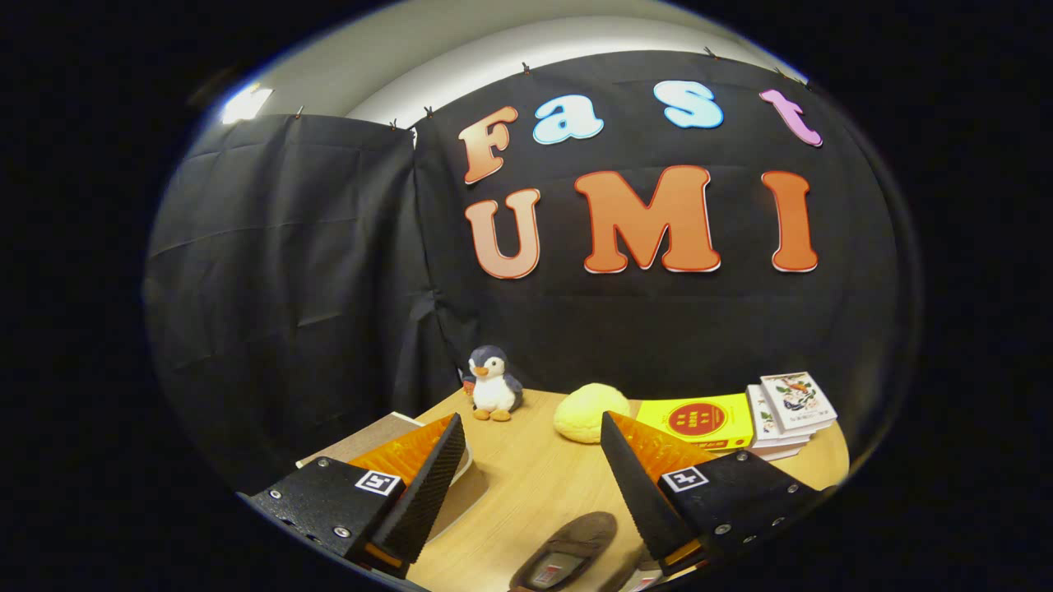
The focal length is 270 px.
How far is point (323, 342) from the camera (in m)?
0.729
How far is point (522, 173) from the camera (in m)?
0.818
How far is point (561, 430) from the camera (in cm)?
54.6
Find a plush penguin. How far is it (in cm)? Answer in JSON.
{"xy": [498, 389], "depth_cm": 69.6}
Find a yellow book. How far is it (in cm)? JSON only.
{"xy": [707, 420], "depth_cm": 43.3}
